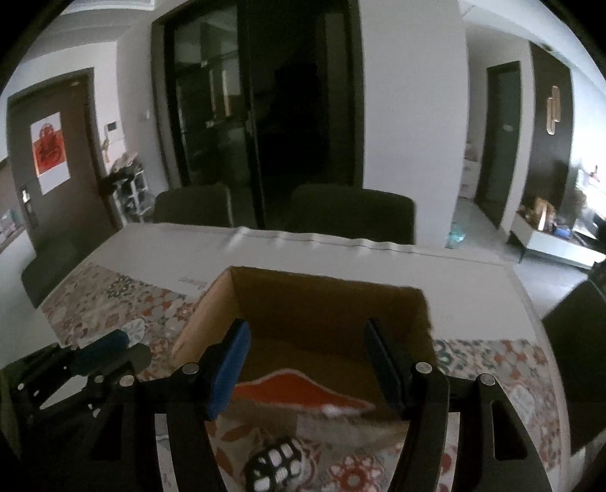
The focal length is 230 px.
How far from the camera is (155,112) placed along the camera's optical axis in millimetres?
1295

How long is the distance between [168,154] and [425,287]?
1989mm

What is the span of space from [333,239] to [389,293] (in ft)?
1.266

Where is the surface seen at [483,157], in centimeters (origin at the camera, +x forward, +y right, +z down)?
(241.9, 255.8, -150.3)

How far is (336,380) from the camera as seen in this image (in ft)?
0.977

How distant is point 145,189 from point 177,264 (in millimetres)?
1710

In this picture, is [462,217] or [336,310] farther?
[462,217]

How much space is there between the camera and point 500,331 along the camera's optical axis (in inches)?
12.72

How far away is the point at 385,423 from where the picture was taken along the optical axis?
12.8 cm

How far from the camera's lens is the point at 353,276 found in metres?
0.495

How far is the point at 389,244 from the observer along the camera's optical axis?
0.577m

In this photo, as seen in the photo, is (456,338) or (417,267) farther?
(417,267)

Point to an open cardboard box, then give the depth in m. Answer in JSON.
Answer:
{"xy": [326, 303], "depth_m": 0.270}

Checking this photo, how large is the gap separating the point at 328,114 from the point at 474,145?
274.7 centimetres

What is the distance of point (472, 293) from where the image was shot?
1.361ft

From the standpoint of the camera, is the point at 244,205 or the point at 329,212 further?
the point at 244,205

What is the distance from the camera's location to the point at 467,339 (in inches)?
12.87

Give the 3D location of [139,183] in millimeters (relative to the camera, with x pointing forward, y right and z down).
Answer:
(1599, -1486, -688)
